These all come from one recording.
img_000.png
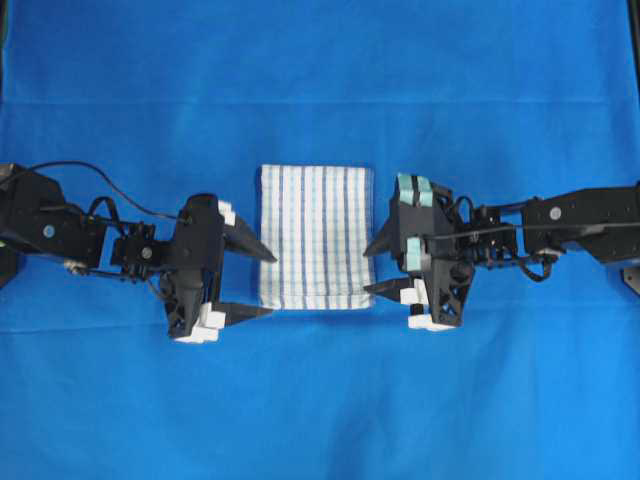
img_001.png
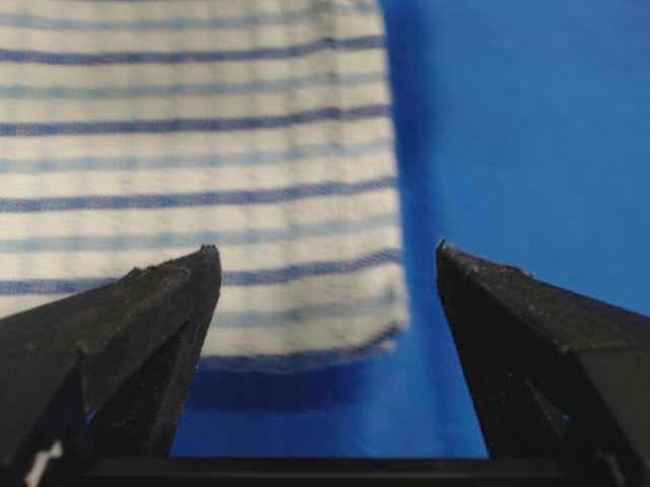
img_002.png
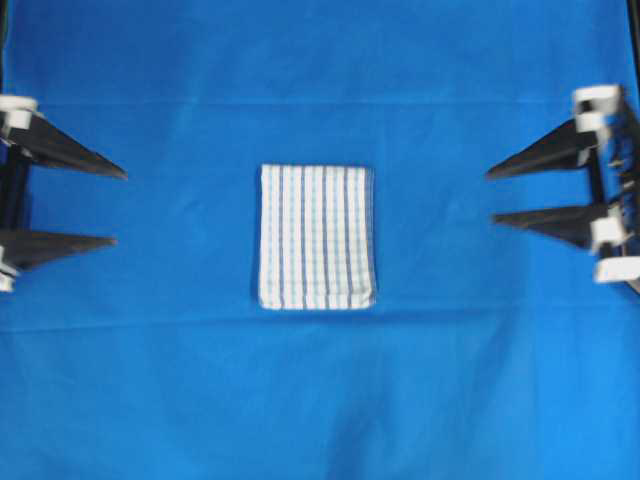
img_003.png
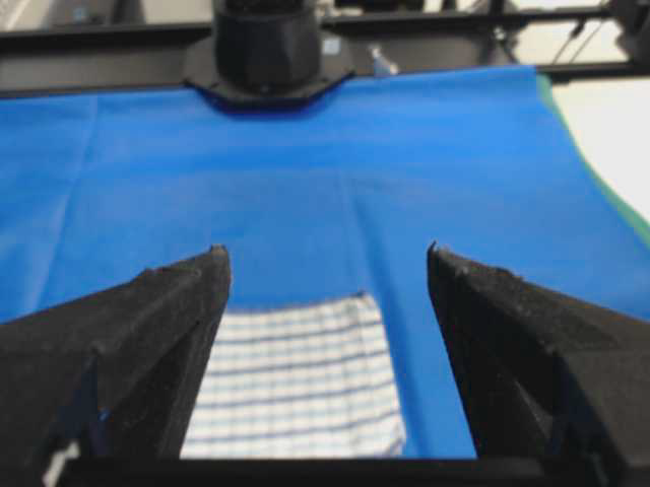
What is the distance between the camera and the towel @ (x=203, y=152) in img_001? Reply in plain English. It's roughly 20.9 cm from the lens.
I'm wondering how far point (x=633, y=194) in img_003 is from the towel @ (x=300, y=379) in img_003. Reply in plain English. That's roughly 37.2 cm.
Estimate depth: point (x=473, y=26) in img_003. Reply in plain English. About 87.5 cm.
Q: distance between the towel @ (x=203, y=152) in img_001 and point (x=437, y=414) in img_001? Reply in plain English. About 10.9 cm.
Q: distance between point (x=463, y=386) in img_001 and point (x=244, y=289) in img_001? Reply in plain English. Roughly 7.2 cm in a straight line.
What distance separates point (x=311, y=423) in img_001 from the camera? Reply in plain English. Around 18.7 cm.
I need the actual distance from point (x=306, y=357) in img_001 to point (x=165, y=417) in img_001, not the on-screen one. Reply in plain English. ~6.1 cm
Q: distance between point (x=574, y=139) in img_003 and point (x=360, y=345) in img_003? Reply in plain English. My estimate is 35.9 cm.
